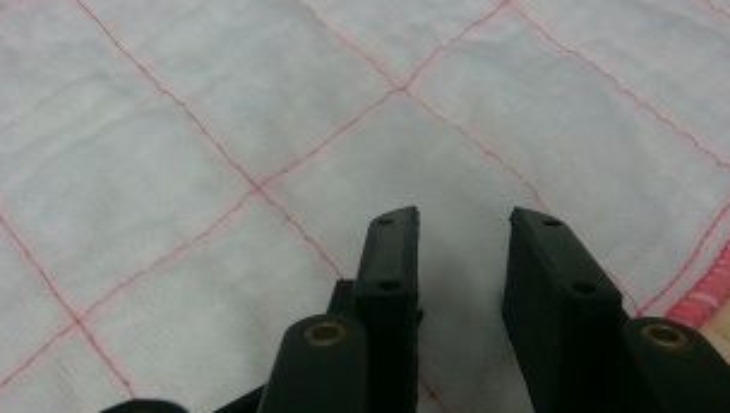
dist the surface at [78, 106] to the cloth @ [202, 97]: 3.1 cm
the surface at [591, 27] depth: 14.7 cm
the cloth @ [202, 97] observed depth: 14.0 cm
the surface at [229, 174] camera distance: 12.9 cm
